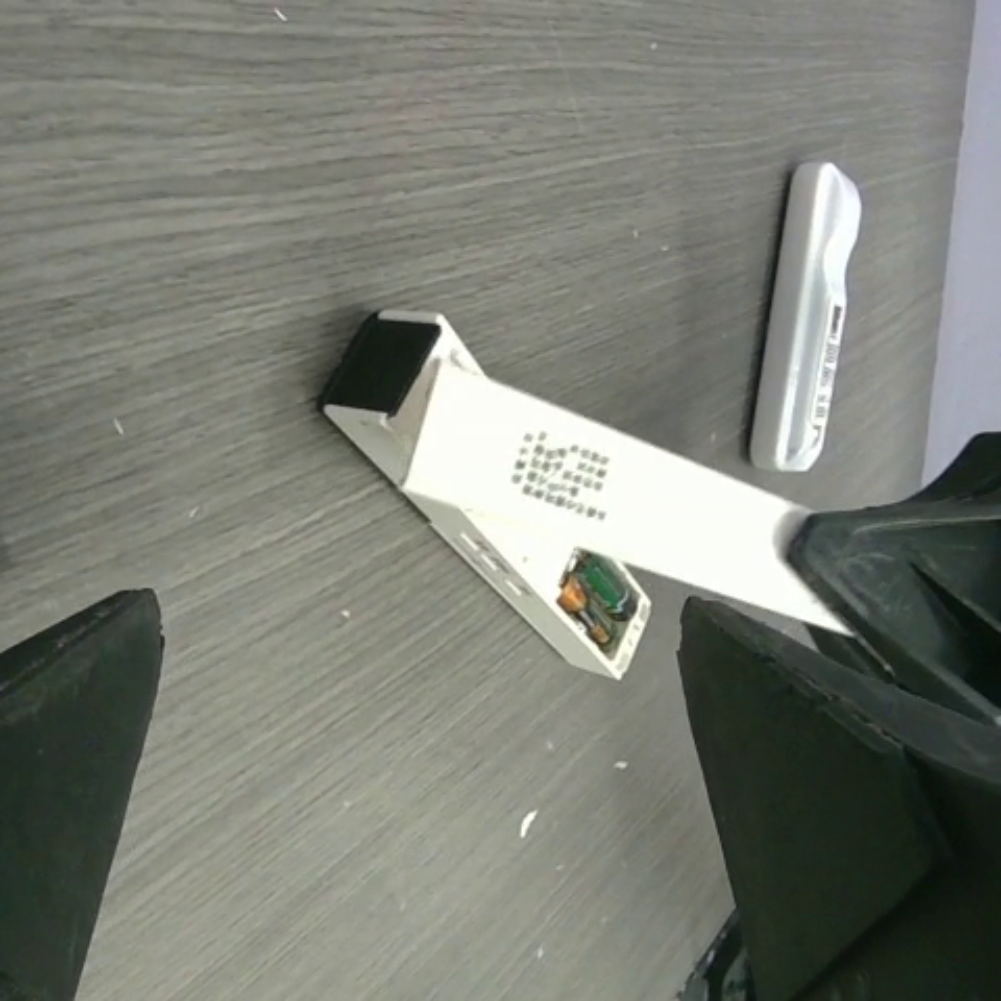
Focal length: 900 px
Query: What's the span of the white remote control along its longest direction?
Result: I'd guess 5.1in.
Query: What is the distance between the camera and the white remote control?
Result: I'd estimate 15.2in.
